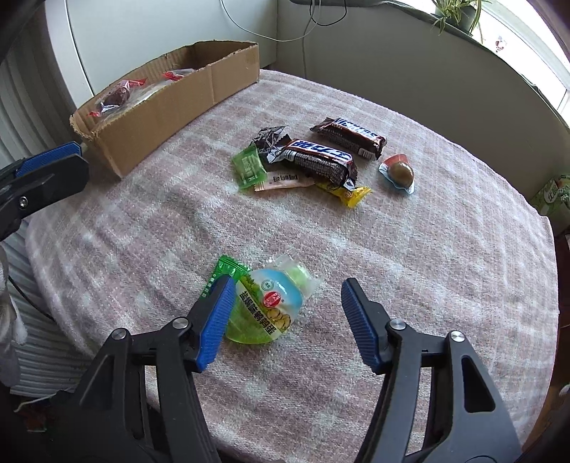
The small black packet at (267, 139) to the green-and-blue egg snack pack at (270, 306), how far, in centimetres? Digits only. 14.8
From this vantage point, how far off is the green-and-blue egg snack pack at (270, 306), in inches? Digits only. 4.4
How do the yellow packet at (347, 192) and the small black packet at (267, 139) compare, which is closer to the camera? yellow packet
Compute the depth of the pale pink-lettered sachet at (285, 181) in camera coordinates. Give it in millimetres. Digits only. 176
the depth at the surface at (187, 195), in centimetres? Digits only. 16.8
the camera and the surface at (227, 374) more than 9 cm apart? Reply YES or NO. YES
